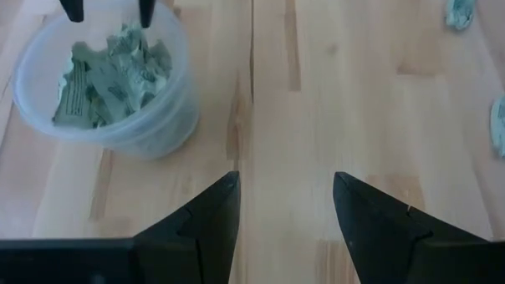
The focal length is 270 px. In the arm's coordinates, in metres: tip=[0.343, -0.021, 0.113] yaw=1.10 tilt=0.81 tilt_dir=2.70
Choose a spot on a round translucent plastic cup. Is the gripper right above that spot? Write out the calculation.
Round translucent plastic cup: pixel (146, 136)
Going straight down, the gripper lands at: (282, 223)
Error right in the picture: about -0.085 m
Error up in the picture: about 0.043 m
Picture right, in the arm's axes = (cos(yaw), sin(yaw)) = (cos(1.10), sin(1.10)) = (0.454, 0.891)
Picture up, in the arm's axes = (-sin(yaw), cos(yaw)) = (-0.891, 0.454)
Move = error right * picture right + error up * picture up = -0.085 * (0.454, 0.891) + 0.043 * (-0.891, 0.454) = (-0.077, -0.056) m
Target = tip + move = (0.343, -0.021) + (-0.077, -0.056) = (0.266, -0.077) m
Length of the move = sqrt((-0.077)^2 + (-0.056)^2) = 0.095 m
Lined up (within 0.02 m)? 0.095 >= 0.02, so no
